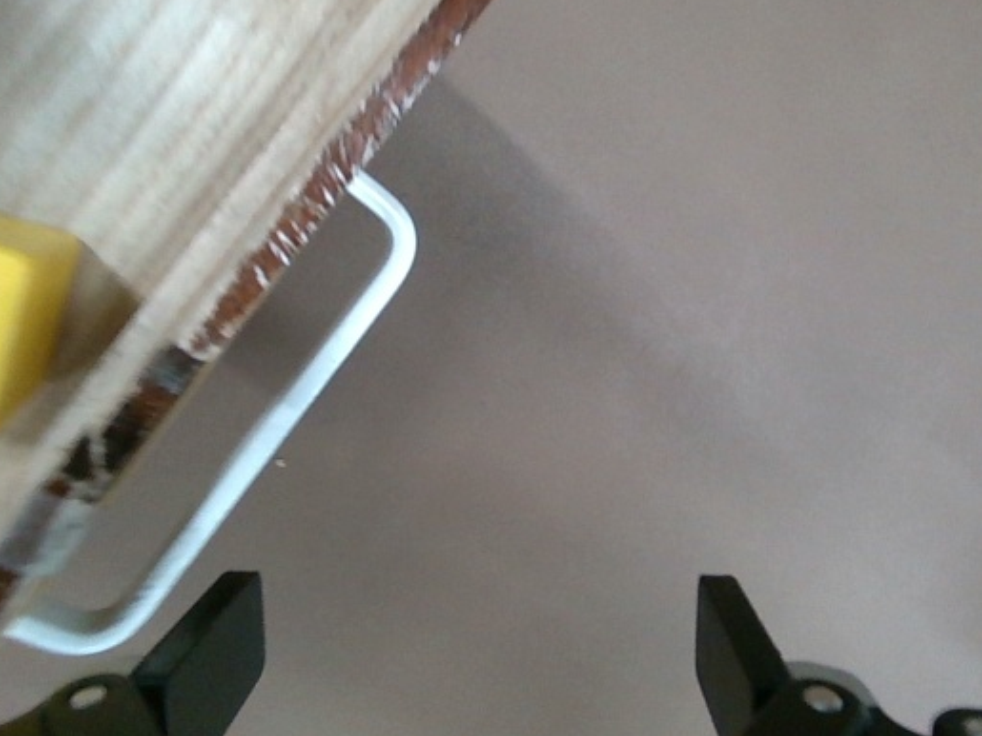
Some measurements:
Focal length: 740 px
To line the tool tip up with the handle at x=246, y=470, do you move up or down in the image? up
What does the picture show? Your two dark gripper fingers are over a plain greyish-brown surface, near a wooden object with a worn reddish-brown edge, a white handle and a yellow object on top.
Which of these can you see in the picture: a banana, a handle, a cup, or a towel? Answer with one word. Handle
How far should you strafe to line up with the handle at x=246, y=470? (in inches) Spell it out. three inches left
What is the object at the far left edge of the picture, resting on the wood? It is a yellow block-like object, only partly in view.
